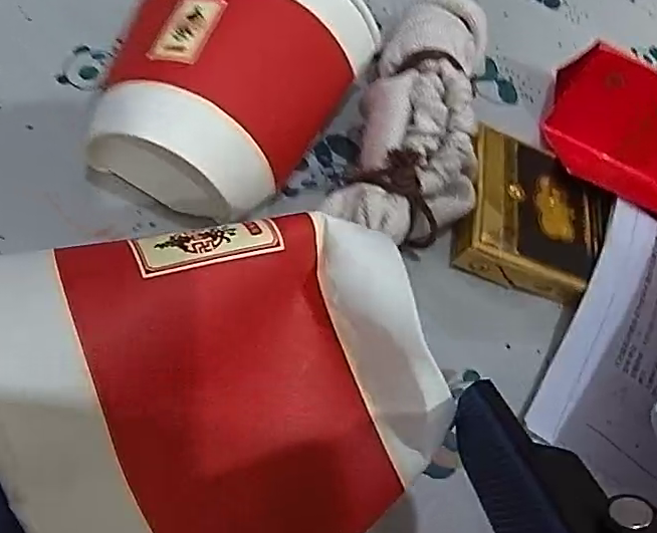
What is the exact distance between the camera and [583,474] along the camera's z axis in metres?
0.089

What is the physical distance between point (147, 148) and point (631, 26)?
28.9 cm

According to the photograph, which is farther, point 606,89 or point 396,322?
point 606,89

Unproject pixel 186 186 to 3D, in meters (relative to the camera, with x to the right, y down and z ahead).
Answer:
(-0.039, -0.022, 0.165)

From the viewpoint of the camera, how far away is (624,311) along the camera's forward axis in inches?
8.06

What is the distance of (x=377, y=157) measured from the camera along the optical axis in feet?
0.593

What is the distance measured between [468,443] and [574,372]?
3.75 inches

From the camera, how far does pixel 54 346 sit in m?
0.095

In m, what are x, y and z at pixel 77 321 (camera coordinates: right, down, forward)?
(-0.042, 0.010, 0.099)

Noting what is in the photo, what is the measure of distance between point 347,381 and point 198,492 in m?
0.035

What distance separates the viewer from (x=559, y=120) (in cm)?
23.7

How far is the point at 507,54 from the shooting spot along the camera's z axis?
10.20 inches

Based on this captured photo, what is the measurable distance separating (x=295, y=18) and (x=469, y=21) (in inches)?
2.75

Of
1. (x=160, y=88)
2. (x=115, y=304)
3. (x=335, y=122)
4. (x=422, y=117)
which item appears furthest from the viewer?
(x=335, y=122)

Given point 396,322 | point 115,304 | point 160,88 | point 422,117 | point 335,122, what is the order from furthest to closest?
1. point 335,122
2. point 422,117
3. point 160,88
4. point 396,322
5. point 115,304

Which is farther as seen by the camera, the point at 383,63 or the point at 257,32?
the point at 383,63

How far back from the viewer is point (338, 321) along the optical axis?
4.74 inches

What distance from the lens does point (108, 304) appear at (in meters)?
0.102

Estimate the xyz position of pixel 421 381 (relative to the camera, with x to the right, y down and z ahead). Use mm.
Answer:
(19, 23, 121)

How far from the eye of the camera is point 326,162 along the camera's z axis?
20.7 cm

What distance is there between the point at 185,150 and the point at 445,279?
0.092m

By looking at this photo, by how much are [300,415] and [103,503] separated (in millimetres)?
39

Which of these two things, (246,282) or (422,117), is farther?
(422,117)
